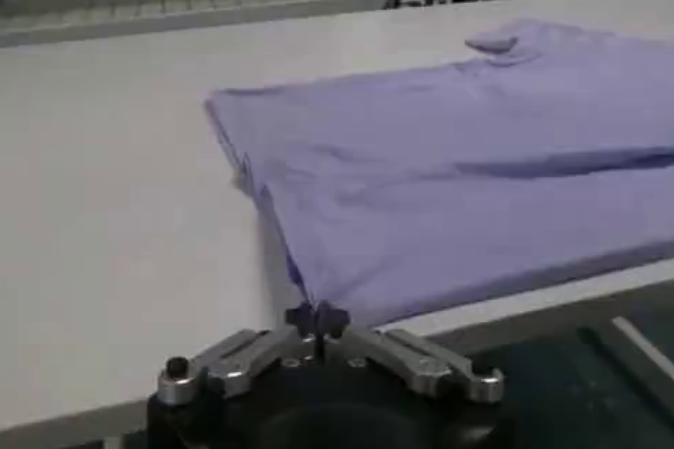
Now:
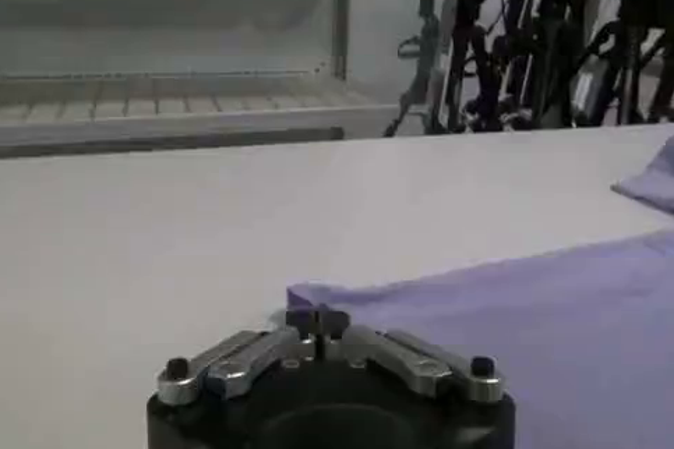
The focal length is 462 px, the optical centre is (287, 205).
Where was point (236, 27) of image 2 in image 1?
out of view
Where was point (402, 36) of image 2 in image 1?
out of view
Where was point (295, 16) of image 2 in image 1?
out of view
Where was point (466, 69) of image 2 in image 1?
out of view
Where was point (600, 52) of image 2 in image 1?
out of view
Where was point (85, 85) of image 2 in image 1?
out of view
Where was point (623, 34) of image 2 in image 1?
out of view
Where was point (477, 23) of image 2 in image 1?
out of view
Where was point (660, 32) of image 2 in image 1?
out of view
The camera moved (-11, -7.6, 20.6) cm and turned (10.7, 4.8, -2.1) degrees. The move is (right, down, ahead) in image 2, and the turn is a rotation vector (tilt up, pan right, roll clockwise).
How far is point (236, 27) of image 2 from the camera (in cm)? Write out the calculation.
Same point in image 1: out of view, so can't triangulate
Depth ≈ 115.3 cm
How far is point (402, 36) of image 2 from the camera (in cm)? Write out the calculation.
Same point in image 1: out of view, so can't triangulate
Depth ≈ 125.7 cm
